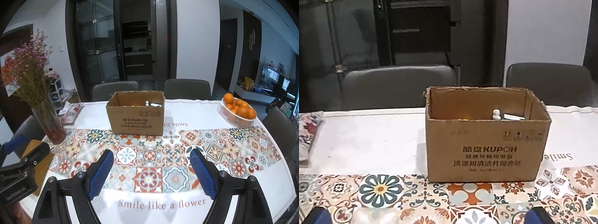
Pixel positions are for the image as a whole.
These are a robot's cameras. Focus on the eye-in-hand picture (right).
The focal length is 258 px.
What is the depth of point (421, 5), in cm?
303.9
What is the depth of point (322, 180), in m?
0.548
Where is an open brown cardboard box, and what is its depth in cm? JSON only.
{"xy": [487, 144], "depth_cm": 46.5}
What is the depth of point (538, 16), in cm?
135.0
